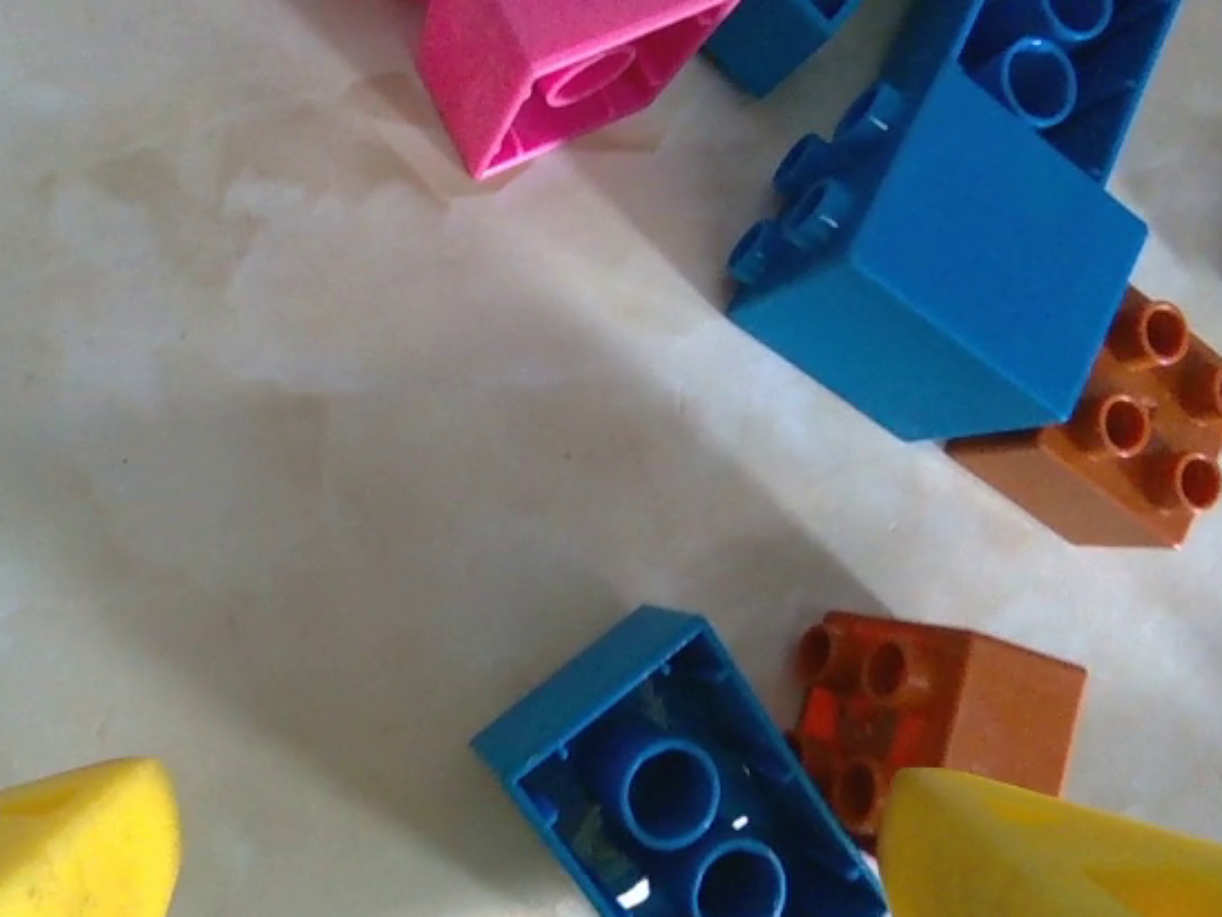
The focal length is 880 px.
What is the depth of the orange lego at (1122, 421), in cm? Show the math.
Physical size ≈ 3.5 cm
Endpoints: (1044, 521), (1191, 336)
Apparent size = √((1191 − 1044)² + (521 − 336)²) = 236 px
Depth = focal length × physical size / apparent size = 880 × 3.5 / 236 = 13.1 cm
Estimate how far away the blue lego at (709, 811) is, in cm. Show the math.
Physical size ≈ 3.1 cm
Endpoints: (590, 901), (790, 752)
Apparent size = √((790 − 590)² + (901 − 752)²) = 249 px
Depth = focal length × physical size / apparent size = 880 × 3.1 / 249 = 11.0 cm
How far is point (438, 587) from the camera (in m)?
0.12
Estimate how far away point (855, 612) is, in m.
0.14
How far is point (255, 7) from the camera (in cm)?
12.0
